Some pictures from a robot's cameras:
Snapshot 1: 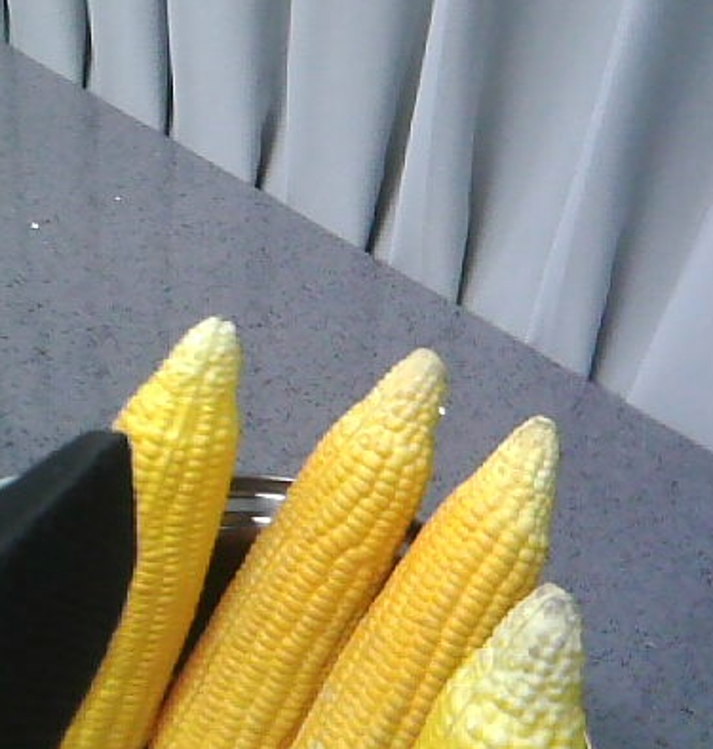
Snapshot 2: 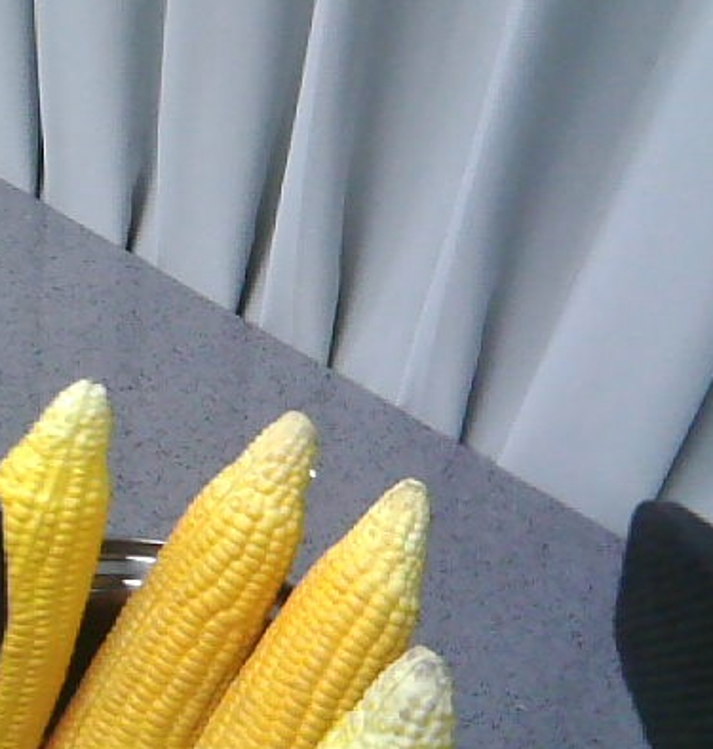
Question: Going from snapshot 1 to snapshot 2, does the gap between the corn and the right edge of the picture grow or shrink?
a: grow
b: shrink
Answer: a

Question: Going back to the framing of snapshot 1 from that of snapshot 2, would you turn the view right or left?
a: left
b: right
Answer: a

